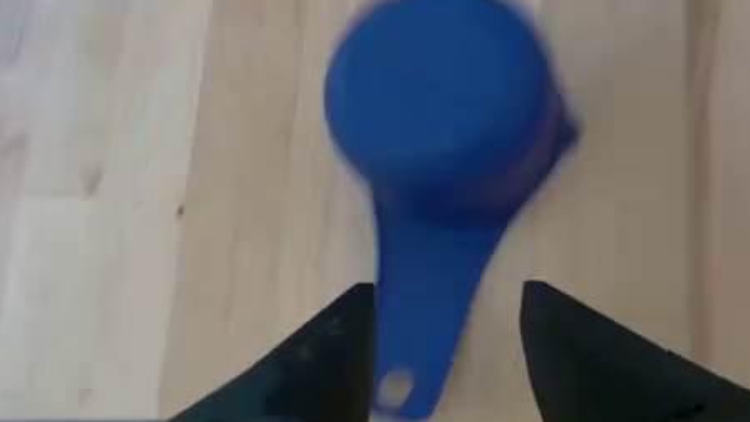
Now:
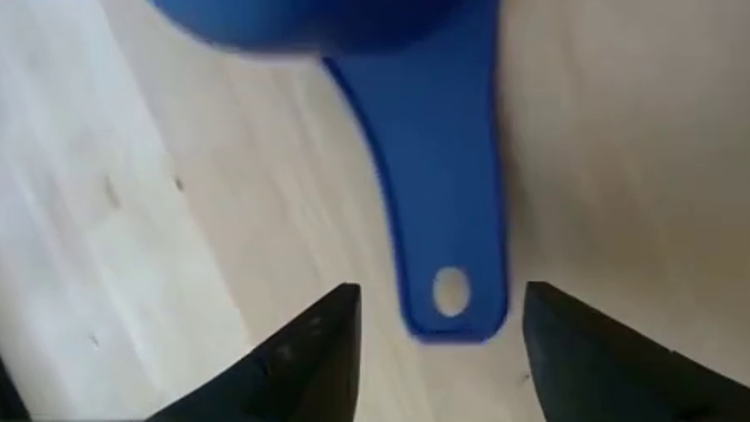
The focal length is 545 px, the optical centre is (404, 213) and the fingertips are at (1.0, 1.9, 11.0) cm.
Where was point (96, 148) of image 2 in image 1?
[104, 144]
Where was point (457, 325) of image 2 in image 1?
[396, 412]
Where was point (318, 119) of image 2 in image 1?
[345, 230]
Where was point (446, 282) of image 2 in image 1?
[392, 381]
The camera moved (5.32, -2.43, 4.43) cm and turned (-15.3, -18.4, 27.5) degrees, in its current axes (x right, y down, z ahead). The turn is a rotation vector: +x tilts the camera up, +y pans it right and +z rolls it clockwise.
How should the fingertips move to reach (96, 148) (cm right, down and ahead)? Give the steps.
Same point in image 1: (104, 144)
Lens distortion: small
With the camera's turn undone = (104, 144) rotated by (15.3, 18.4, -27.5) degrees = (261, 109)
Disparity in x = 261 - 96 = 165 px
Pixels from centre = 261 - 404 = -143 px
Depth = (focal length * move right - pixels from centre * move ahead) / disparity = (545 * 5.32 - (-143) * 4.43) / 165 = (2899.4 - (-633.49)) / 165 = 3532.89 / 165 = 21.4 cm
Right of the camera = (x - centre x) * depth / focal length = (96 - 404) * 21.4 / 545 = -12.1 cm
Down from the camera = (y - centre y) * depth / focal length = (148 - 213) * 21.4 / 545 = -2.6 cm
Offset = (right, down, depth) - fingertips = (-12.1, -2.6, 21.4) - (1.0, 1.9, 11.0) = (-13.1, -4.5, 10.4) cm
Between the fingers? no
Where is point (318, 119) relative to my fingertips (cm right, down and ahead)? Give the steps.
Same point in image 1: (345, 230)
Lens distortion: small
With the camera's turn undone = (345, 230) rotated by (15.3, 18.4, -27.5) degrees = (496, 69)
Disparity in x = 496 - 318 = 178 px
Pixels from centre = 496 - 404 = 92 px
Depth = (focal length * move right - pixels from centre * move ahead) / disparity = (545 * 5.32 - 92 * 4.43) / 178 = (2899.4 - 407.56) / 178 = 2491.84 / 178 = 14.0 cm
Right of the camera = (x - centre x) * depth / focal length = (318 - 404) * 14.0 / 545 = -2.2 cm
Down from the camera = (y - centre y) * depth / focal length = (119 - 213) * 14.0 / 545 = -2.4 cm
Offset = (right, down, depth) - fingertips = (-2.2, -2.4, 14.0) - (1.0, 1.9, 11.0) = (-3.2, -4.3, 3.0) cm
Between the fingers? no
